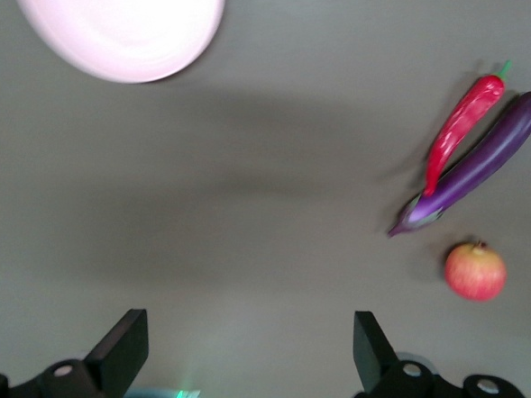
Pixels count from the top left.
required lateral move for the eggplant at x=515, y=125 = right
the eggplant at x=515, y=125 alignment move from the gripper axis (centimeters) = right by 30.0, up by 11.2
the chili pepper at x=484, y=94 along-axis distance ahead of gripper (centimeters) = 25.9
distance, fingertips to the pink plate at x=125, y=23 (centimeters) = 34.5
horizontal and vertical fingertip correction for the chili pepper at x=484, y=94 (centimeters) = right by 25.8, up by 14.9
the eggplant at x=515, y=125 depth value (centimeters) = 41.7
